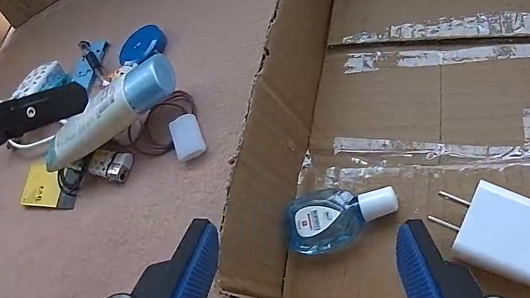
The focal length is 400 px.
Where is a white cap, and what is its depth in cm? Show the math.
Location: (377, 202)
Edge pixels: (359, 209), (396, 196)
Size in the image = √((396 − 359)² + (209 − 196)²) = 39 px
Physical size ≈ 1.9 cm
Distance from the camera = focal length × physical size ÷ size in the image = 400 × 1.9 ÷ 39 = 19.5 cm
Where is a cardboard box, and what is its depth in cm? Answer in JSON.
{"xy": [441, 45], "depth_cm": 23.4}
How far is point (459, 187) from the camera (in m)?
0.19
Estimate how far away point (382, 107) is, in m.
0.23
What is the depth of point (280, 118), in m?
0.21
